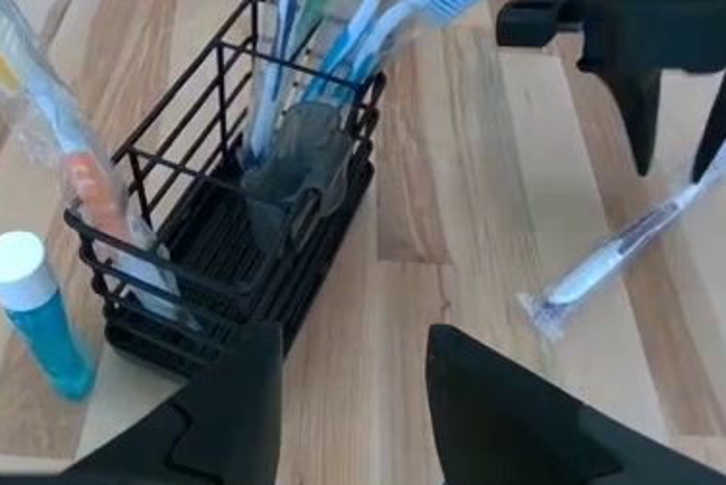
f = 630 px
What's the sideways correction so the jaws line up with the wrapped white-and-blue toothbrush, in inches? Roughly is fine. Leave out the unit. Use signs: + is right.
Answer: 7
How far ahead of the fingertips is the wrapped white-and-blue toothbrush, measured along the gripper's pointing direction, in inches? Roughly is fine. Leave out the unit.
Answer: 9
